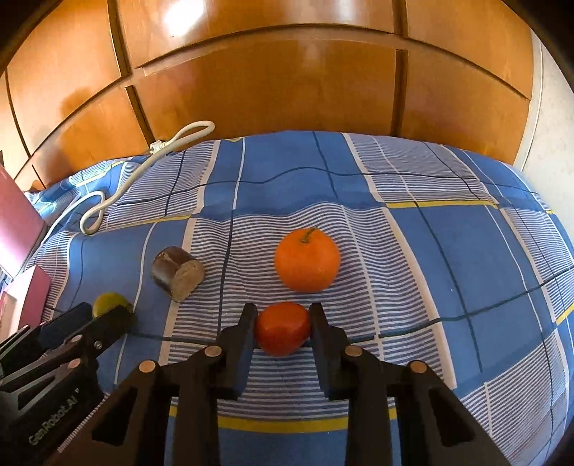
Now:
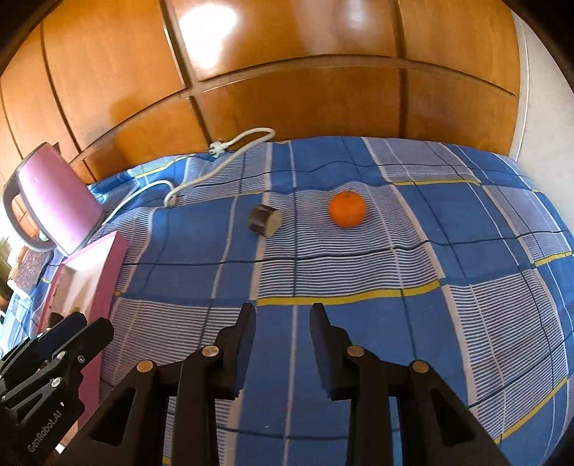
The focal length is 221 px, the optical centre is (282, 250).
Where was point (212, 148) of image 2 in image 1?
[152, 149]
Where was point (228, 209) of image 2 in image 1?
[142, 245]
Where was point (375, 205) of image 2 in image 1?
[356, 246]
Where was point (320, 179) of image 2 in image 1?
[275, 195]
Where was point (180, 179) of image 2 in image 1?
[114, 191]
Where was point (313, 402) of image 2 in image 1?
out of view
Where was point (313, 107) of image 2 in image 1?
[278, 93]
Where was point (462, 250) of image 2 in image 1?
[482, 322]
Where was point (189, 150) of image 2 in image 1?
[129, 152]
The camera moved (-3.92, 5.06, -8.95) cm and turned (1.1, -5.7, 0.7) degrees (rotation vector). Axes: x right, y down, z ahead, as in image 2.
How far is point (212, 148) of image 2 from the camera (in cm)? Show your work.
Match in image 1: (152, 149)
Lens distortion: too large to triangulate
Depth ≈ 38.9 cm
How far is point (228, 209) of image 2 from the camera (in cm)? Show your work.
Match in image 1: (142, 245)
Lens distortion: too large to triangulate
Depth ≈ 26.7 cm
